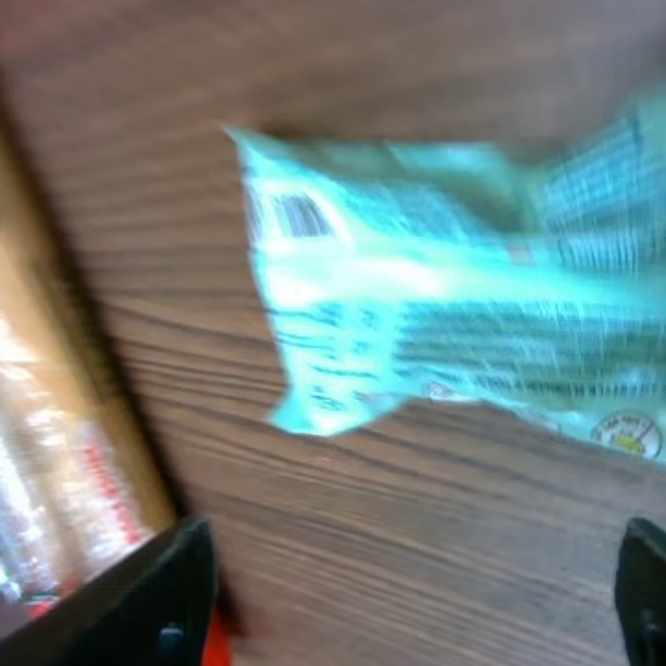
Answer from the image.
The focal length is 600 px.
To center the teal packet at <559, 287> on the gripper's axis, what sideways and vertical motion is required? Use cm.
right by 2.7, up by 3.3
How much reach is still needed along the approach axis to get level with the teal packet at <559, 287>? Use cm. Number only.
3.1
